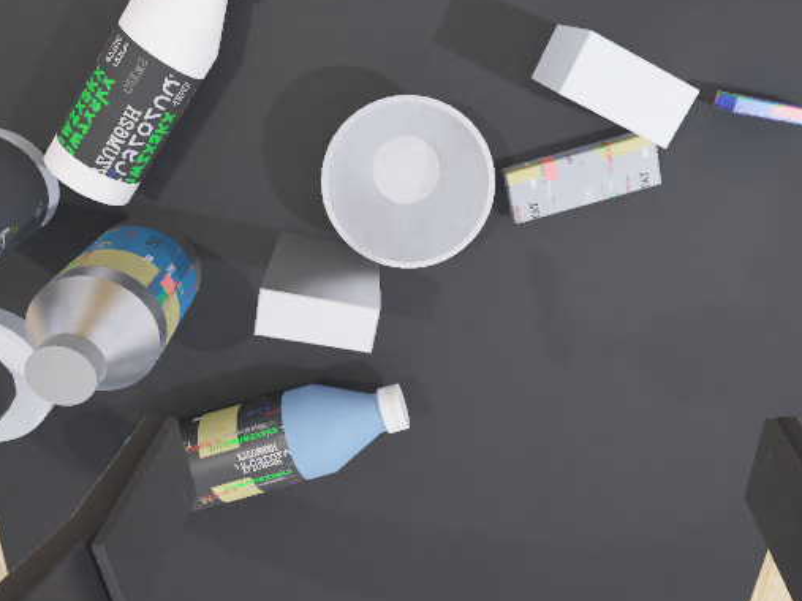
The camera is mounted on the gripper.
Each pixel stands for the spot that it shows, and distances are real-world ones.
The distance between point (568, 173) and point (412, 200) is 0.094 meters.
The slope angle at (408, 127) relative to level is 53°.
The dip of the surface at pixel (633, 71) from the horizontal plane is 0°.
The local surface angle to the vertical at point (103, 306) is 34°.
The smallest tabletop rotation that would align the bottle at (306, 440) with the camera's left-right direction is 17°.
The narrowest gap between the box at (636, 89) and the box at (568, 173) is 0.005 meters.
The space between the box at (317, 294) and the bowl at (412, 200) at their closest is 0.005 meters.
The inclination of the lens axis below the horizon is 67°.
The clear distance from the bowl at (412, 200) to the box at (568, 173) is 0.021 meters.
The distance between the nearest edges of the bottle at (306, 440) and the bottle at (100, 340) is 0.064 meters.
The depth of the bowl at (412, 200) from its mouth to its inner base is 0.039 meters.
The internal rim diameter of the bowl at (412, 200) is 0.088 meters.
